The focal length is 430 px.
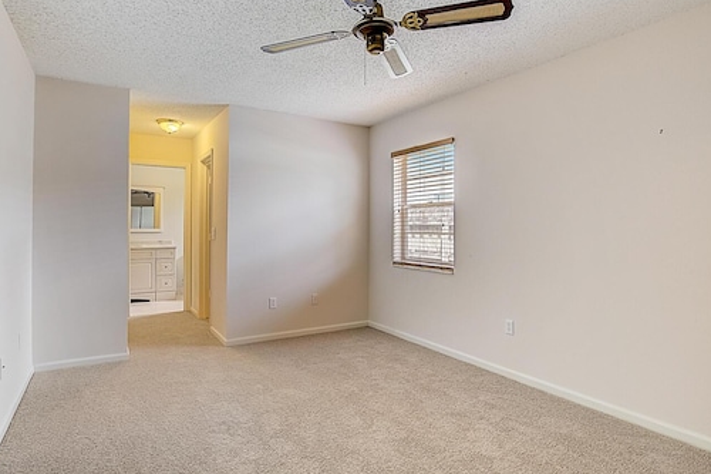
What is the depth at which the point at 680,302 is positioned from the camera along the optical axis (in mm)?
2524

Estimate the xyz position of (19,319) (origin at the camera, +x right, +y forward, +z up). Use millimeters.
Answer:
(-2383, 3082, -581)

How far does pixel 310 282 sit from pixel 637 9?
373 centimetres

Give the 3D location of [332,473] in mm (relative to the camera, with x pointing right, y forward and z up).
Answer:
(-115, 2159, -1154)

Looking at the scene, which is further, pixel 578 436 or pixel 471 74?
pixel 471 74

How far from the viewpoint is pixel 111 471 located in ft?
7.09

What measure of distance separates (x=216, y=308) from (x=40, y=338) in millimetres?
1617

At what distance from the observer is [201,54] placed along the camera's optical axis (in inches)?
122

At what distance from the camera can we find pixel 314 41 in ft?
7.20

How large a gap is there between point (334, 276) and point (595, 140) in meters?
3.07

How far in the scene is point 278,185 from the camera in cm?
471

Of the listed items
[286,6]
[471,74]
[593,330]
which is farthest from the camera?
[471,74]

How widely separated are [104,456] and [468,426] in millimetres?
2037

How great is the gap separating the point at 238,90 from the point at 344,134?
5.10ft

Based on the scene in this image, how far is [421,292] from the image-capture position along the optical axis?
451 centimetres

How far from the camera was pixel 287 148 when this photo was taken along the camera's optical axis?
4.76 m

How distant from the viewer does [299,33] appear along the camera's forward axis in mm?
2753

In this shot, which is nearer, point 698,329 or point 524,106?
point 698,329

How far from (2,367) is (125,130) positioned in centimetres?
222

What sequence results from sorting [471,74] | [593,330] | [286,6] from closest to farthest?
[286,6]
[593,330]
[471,74]

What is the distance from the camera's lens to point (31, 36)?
2826mm

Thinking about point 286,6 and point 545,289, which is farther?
point 545,289

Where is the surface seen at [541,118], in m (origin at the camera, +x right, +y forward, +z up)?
(1.41, 3.28, 0.90)
